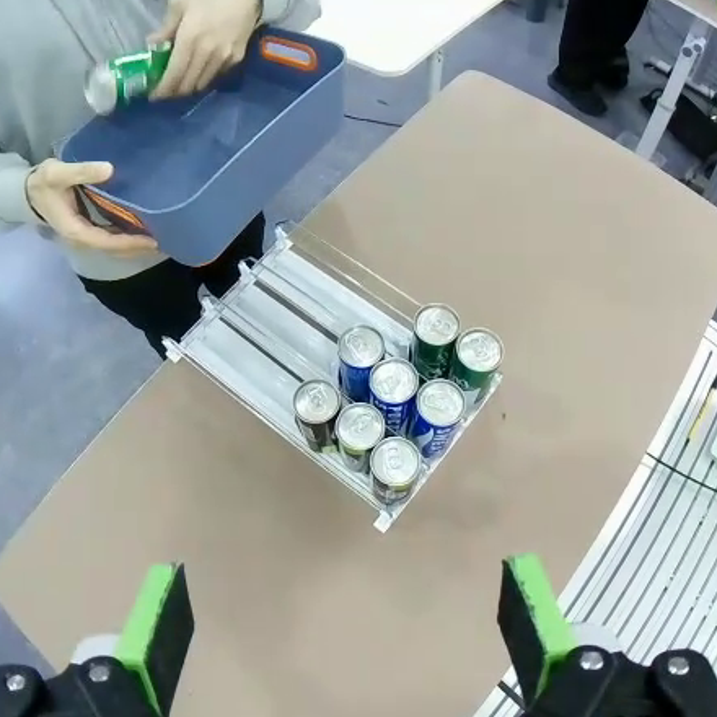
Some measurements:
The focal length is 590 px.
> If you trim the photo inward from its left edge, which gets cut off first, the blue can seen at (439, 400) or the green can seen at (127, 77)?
The green can
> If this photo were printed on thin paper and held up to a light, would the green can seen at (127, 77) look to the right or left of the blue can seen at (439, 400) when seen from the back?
Right
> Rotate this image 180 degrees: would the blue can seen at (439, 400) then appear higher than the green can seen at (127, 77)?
Yes
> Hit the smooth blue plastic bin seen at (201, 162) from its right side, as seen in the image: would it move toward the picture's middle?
No
